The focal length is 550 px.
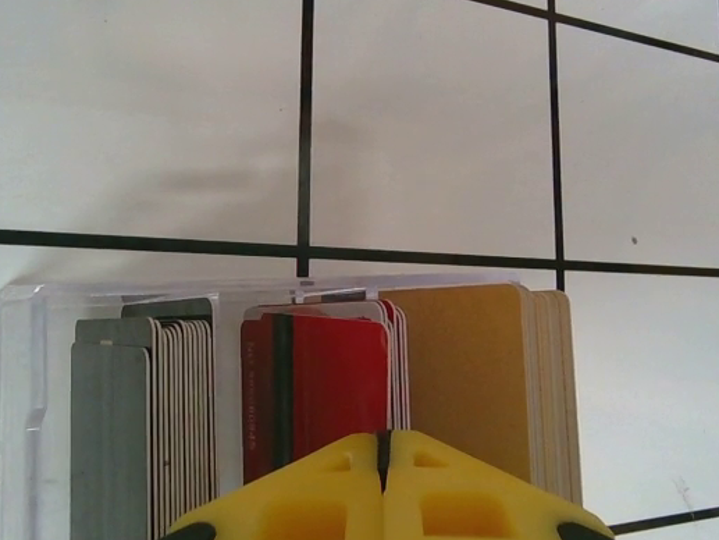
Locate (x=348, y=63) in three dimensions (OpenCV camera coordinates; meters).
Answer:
(-0.004, -0.069, 0.183)

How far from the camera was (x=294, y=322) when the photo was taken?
11.2 centimetres

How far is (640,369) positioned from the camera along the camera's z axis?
0.710 feet

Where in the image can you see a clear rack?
(24,425)

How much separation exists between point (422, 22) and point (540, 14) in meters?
0.054

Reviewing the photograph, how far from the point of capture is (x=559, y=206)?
0.686ft

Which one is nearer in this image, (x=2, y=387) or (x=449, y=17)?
(x=2, y=387)

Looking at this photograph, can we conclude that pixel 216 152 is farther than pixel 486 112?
No

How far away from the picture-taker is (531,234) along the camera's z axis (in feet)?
0.668

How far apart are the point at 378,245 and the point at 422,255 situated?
16 millimetres

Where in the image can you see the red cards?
[330,390]

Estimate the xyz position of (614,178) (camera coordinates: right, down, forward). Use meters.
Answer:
(0.104, -0.037, 0.220)

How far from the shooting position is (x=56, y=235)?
15.0cm

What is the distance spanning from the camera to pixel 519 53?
0.208 m

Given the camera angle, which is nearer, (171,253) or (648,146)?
(171,253)

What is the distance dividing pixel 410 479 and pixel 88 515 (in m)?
0.102

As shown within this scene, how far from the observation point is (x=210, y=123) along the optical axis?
16.6 centimetres

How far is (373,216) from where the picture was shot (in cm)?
18.2
